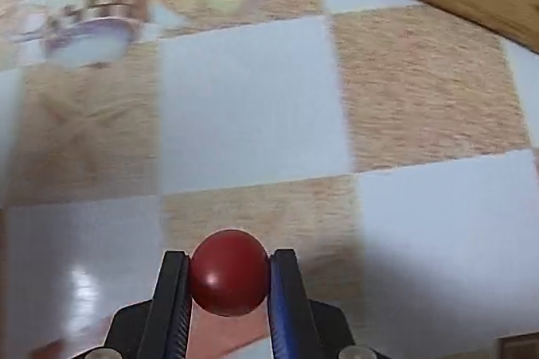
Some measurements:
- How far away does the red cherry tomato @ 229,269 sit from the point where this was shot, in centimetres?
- 10.4 cm
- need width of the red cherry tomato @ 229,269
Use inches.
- 0.7 in
